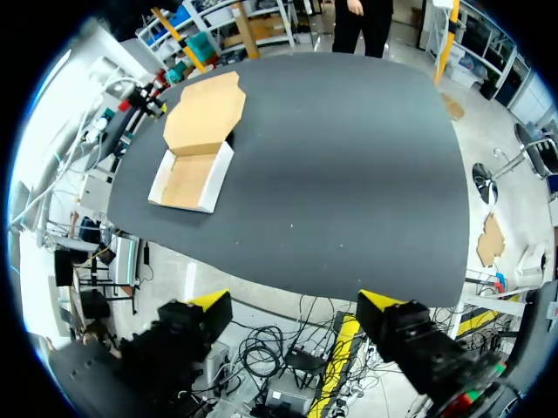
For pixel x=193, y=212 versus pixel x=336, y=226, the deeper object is pixel x=193, y=212.
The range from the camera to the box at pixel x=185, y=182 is 14.7 inches.
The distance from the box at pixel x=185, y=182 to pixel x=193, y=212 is 3.4 inches.
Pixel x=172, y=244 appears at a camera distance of 13.7 inches.
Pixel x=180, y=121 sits 13.6 inches from the camera.
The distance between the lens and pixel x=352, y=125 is 12.5 inches.
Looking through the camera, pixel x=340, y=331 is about 33.3 inches away.
